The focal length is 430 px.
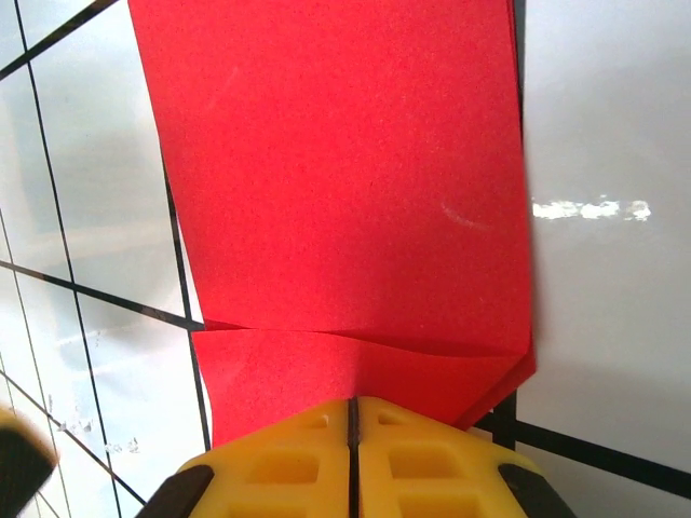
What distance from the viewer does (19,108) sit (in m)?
0.196

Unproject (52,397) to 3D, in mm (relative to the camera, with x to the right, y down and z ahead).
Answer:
(-184, 84, 265)

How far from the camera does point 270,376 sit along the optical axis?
11.2 centimetres

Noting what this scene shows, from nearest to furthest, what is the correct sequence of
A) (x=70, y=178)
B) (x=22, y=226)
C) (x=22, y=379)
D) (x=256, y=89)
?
(x=256, y=89) → (x=70, y=178) → (x=22, y=226) → (x=22, y=379)

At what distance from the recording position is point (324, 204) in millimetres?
89

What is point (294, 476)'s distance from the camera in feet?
0.231

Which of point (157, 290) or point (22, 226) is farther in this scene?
point (22, 226)

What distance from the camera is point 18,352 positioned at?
29.8 centimetres

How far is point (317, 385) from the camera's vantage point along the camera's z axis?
0.101m

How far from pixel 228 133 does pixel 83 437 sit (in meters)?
0.223

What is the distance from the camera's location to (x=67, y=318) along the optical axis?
0.700 ft

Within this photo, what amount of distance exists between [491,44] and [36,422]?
14.94 inches

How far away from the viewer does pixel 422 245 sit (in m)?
0.076

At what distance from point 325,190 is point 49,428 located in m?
0.308

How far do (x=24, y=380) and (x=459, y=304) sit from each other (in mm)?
352

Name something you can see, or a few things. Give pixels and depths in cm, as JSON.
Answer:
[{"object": "red paper", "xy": [335, 194], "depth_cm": 8.6}]

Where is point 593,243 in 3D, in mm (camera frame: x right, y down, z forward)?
(35, -3, 59)
